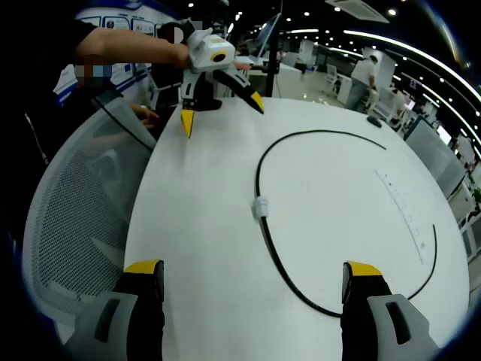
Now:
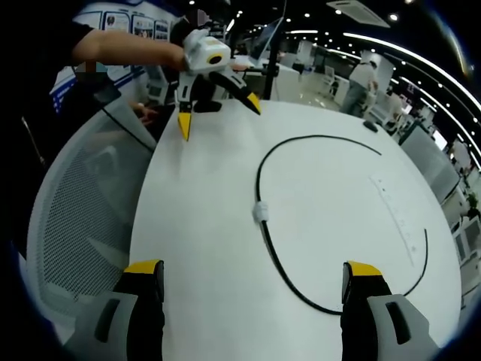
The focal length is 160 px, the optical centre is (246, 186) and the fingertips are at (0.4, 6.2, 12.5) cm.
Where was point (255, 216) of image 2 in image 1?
[254, 211]
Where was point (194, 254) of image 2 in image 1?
[195, 252]
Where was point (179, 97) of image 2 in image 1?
[182, 94]
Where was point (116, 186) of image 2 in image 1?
[117, 187]
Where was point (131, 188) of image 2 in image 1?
[132, 188]
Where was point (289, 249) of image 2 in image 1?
[290, 246]
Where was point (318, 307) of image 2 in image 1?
[319, 308]
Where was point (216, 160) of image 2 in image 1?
[218, 156]
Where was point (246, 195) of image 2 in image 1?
[245, 191]
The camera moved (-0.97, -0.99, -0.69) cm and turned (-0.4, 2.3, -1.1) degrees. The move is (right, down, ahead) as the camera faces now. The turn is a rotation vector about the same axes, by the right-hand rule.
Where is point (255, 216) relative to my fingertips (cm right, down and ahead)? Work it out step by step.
Same point in image 1: (254, 211)
Lens distortion: small
With the camera's turn undone = (254, 211) rotated by (0.4, -2.3, 1.1) degrees = (247, 210)
Disparity in x = 247 − 255 = -8 px, too small to triangulate
Depth ≈ 25.4 cm
Right of the camera = (x − centre x) × depth / focal length = (255 − 246) × 25.4 / 160 = 1.4 cm
Down from the camera = (y − centre y) × depth / focal length = (216 − 186) × 25.4 / 160 = 4.8 cm
From the fingertips = (right, down, depth) − fingertips = (1.4, 4.8, 25.4) − (0.4, 6.2, 12.5) = (1.0, -1.4, 12.9) cm
Between the fingers? no
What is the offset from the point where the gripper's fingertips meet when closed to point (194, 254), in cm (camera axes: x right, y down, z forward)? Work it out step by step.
Same point in image 1: (195, 252)
Lens distortion: small
With the camera's turn undone = (195, 252) rotated by (0.4, -2.3, 1.1) degrees = (187, 251)
Disparity in x = 187 − 194 = -7 px, too small to triangulate
Depth ≈ 20.3 cm
Right of the camera ≈ -7.4 cm
Down from the camera ≈ 9.6 cm
From the fingertips = (right, down, depth) − fingertips = (-7.4, 9.6, 20.3) − (0.4, 6.2, 12.5) = (-7.8, 3.4, 7.8) cm
Between the fingers? no
